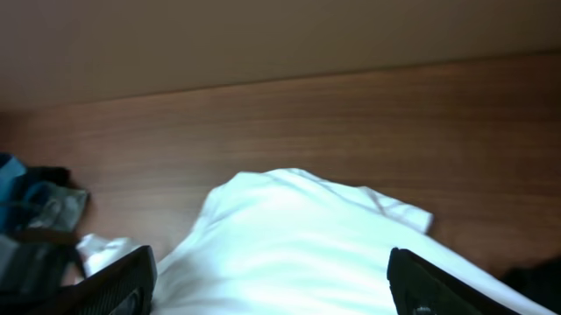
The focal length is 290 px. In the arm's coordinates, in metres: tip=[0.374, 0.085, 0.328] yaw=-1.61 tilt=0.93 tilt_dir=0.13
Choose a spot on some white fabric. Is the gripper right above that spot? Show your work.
White fabric: pixel (283, 253)
Going straight down, the gripper lands at: (333, 294)
Gap right in the image ≈ -0.070 m
Gap up in the image ≈ 0.057 m
Image right, in the arm's axes = (cos(yaw), sin(yaw)) = (cos(-1.61), sin(-1.61)) = (-0.039, -0.999)
Image up, in the arm's axes = (-sin(yaw), cos(yaw)) = (0.999, -0.039)
Move = gap right × image right + gap up × image up = -0.070 × (-0.039, -0.999) + 0.057 × (0.999, -0.039) = (0.060, 0.068) m
New position = tip + move = (0.374, 0.085) + (0.060, 0.068) = (0.434, 0.153) m
Length of the move = √(0.060² + 0.068²) = 0.091 m
Lined up (within 0.02 m)? 0.091 ≥ 0.02, so no
